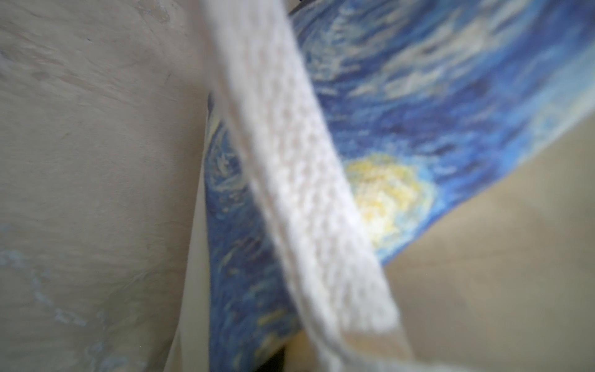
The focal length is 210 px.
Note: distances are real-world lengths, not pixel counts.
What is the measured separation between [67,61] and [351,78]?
0.152m

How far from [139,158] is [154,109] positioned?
0.032m

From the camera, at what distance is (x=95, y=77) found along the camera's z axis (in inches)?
4.61

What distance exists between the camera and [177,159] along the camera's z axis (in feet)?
0.434

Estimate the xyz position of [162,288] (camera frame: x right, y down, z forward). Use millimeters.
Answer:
(-70, 54, 114)

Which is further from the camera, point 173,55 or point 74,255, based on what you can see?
point 173,55

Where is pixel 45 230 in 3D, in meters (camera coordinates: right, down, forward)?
(-0.110, 0.020, 0.093)

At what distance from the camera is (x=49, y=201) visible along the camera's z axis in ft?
0.313

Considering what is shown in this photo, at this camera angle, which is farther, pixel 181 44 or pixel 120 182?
pixel 181 44

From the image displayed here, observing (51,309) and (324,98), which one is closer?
(324,98)

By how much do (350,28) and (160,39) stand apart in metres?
0.150

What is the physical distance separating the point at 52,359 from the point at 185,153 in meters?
0.104

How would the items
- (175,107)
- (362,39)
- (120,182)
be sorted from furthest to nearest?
1. (175,107)
2. (120,182)
3. (362,39)

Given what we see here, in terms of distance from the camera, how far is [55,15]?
0.369 ft

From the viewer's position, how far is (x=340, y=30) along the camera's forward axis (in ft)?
0.179

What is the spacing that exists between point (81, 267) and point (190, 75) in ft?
0.410

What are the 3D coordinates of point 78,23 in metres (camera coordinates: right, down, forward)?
(-0.121, -0.085, 0.118)

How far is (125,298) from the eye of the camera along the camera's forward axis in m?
0.104

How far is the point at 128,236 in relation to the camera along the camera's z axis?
0.360ft

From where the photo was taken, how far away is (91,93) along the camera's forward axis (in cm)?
11.4

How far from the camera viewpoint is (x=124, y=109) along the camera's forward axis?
0.121 m

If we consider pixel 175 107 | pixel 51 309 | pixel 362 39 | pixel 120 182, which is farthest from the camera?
pixel 175 107

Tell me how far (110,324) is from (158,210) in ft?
0.175
